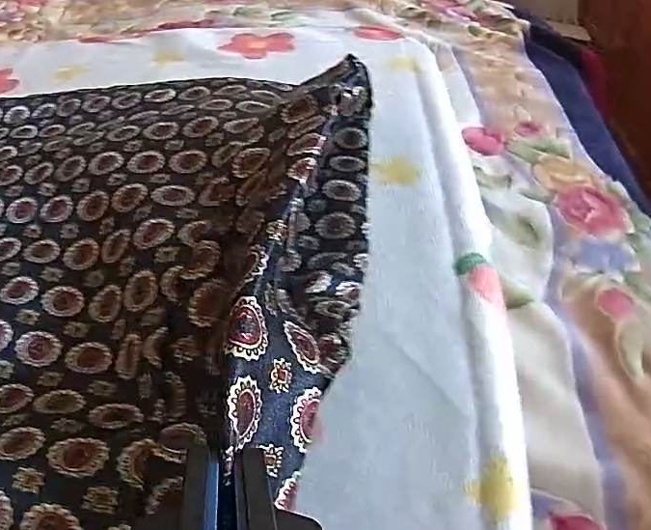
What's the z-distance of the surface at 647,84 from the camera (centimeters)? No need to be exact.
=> Approximately 157 centimeters.
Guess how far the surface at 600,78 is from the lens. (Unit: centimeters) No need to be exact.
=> Approximately 126 centimeters.
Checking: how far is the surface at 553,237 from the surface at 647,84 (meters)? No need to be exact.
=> Approximately 1.17 meters.
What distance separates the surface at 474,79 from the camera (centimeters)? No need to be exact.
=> Approximately 110 centimeters.
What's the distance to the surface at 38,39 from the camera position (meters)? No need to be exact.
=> Approximately 1.25 meters.
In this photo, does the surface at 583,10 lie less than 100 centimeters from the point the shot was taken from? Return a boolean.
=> False
